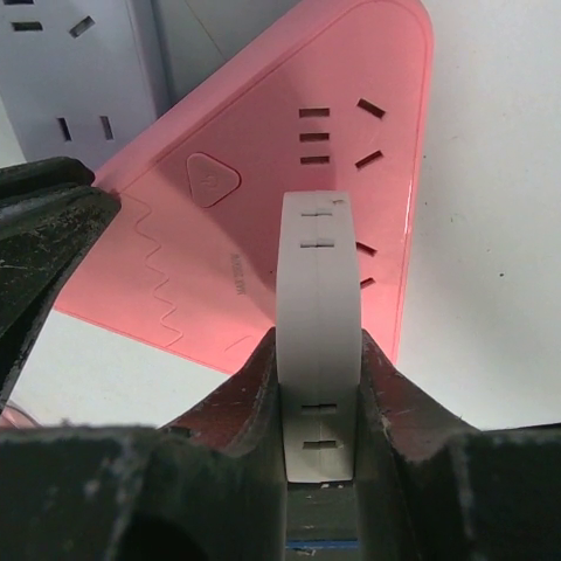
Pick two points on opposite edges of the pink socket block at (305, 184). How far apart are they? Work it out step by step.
True span: about 8.6 cm
Endpoints: (108, 161), (414, 197)
Span in pixels = sqrt((414 - 108)^2 + (197 - 161)^2) = 308 px
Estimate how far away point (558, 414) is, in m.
0.22
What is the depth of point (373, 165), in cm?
13.2
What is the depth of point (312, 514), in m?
0.32
